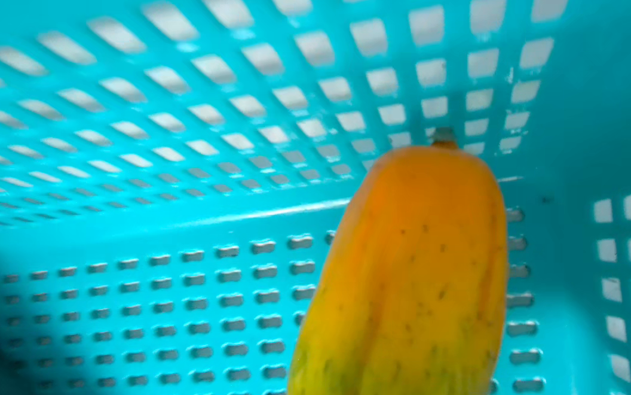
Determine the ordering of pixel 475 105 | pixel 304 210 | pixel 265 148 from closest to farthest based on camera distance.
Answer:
pixel 475 105
pixel 265 148
pixel 304 210

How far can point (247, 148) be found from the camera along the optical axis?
0.387 ft

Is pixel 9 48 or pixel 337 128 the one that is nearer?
pixel 9 48

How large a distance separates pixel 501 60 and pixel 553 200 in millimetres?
72

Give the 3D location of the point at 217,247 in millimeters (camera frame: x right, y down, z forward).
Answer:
(-38, 19, 165)

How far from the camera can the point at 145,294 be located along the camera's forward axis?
17.4cm

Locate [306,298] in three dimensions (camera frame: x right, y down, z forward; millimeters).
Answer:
(-2, 36, 152)

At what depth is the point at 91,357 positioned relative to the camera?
0.180 m

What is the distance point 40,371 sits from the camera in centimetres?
18.7

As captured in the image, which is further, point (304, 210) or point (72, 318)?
point (72, 318)

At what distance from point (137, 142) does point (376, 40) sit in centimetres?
7.0

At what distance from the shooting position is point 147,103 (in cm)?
9.6

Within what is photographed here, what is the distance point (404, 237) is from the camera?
2.69 inches

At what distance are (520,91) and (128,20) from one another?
0.076 m

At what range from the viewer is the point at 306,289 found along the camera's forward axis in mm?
155

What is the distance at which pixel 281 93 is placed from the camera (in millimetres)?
91

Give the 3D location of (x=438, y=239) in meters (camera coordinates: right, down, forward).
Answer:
(0.022, 0.007, 0.068)

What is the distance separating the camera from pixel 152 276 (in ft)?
0.569

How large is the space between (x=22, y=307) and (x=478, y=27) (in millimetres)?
214

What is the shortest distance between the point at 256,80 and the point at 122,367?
0.143m

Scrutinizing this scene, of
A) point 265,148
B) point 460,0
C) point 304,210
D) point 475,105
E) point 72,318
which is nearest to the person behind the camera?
point 460,0

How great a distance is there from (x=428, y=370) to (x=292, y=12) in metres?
0.058
